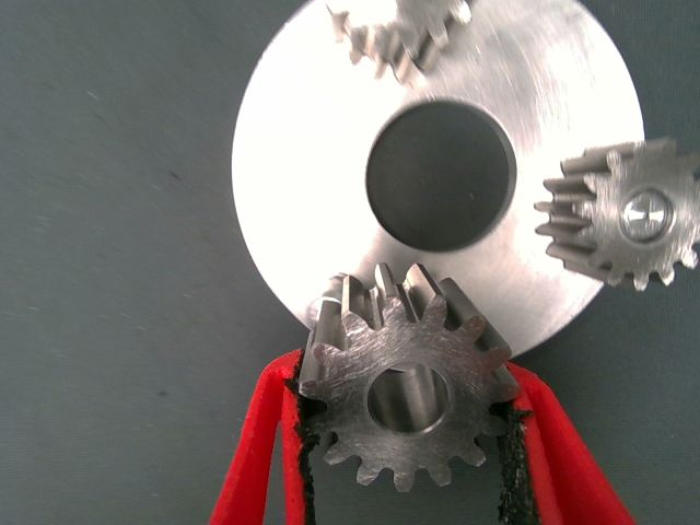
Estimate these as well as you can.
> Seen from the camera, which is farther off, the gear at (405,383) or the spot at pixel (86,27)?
The spot at pixel (86,27)
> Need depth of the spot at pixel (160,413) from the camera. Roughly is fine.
~6 inches
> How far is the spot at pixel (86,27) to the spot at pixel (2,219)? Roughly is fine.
~3 inches
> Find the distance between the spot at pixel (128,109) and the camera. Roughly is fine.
~5 inches
